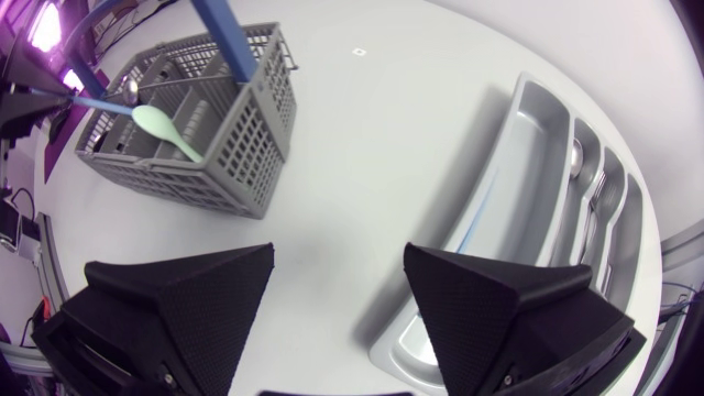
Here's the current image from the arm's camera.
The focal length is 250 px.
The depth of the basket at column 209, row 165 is 0.128 metres.
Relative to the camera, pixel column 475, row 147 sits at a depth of 0.254 metres.
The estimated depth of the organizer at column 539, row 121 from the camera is 0.255 metres.
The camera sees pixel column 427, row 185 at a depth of 0.239 metres.
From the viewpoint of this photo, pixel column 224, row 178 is 0.147 metres away.
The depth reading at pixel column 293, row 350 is 0.182 metres.
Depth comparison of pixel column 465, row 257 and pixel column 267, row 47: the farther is pixel column 267, row 47.
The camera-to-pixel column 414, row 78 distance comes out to 0.301 metres.
